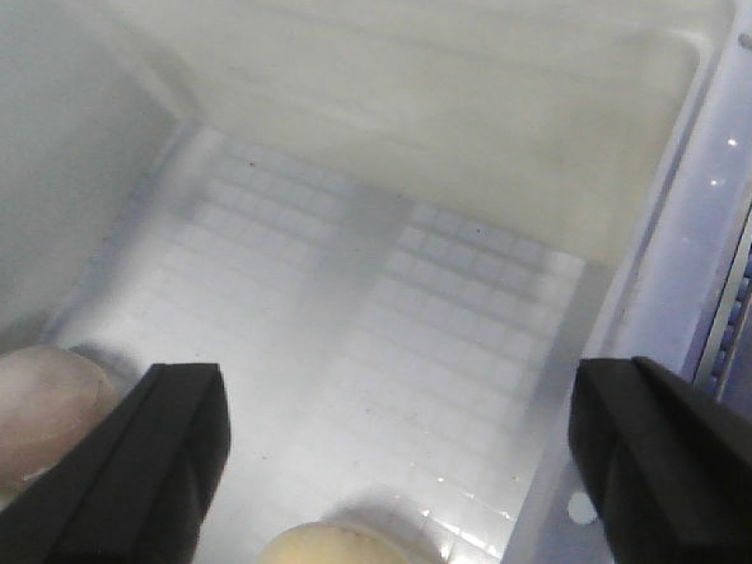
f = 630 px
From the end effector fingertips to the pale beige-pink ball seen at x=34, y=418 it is 28.4 cm.
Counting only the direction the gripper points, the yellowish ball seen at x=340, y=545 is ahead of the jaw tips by 10.4 cm.
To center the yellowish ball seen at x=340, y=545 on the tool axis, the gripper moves 2.3 cm to the left and 14.8 cm down.
